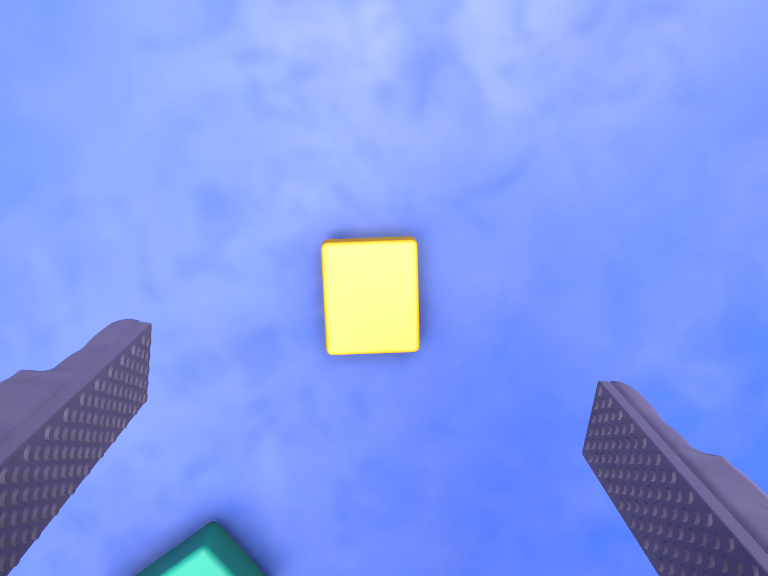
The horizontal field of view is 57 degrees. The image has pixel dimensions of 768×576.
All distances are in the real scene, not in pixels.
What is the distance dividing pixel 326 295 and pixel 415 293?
1.64 inches

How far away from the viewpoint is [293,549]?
377 millimetres

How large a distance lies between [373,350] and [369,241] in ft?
0.172

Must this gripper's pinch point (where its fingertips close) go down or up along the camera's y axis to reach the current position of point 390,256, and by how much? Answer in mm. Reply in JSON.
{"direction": "up", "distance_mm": 44}

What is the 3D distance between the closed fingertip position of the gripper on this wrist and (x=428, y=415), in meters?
0.161

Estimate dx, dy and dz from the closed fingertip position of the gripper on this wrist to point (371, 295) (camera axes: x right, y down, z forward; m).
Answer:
(-0.003, -0.026, 0.125)

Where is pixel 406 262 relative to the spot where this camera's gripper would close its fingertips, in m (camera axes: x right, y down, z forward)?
(0.014, -0.041, 0.122)

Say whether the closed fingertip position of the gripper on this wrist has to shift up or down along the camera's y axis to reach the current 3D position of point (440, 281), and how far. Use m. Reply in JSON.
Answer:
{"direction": "up", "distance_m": 0.033}

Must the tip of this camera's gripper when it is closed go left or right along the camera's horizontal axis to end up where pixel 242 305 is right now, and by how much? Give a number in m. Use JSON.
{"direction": "left", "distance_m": 0.066}

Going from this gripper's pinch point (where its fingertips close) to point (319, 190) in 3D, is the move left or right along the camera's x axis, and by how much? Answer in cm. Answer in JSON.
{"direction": "left", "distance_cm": 2.7}

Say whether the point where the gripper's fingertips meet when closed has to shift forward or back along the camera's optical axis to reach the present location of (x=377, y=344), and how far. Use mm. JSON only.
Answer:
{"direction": "forward", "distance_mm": 131}

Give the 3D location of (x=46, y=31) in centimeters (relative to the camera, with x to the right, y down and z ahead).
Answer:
(-15.0, -11.4, 31.5)

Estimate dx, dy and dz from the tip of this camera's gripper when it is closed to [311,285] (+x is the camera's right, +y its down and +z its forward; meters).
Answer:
(-0.032, -0.031, 0.138)

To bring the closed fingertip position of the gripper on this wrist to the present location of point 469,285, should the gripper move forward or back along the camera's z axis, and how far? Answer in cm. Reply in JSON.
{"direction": "forward", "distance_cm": 14.0}

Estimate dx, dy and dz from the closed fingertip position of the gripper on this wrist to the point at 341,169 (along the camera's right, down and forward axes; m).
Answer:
(-0.017, -0.085, 0.125)

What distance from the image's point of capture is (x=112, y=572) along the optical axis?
378 mm

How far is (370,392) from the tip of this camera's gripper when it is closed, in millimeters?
153

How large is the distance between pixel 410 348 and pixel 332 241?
0.207ft

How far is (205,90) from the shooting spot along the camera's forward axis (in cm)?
32.2

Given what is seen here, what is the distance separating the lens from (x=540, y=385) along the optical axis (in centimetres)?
35.9
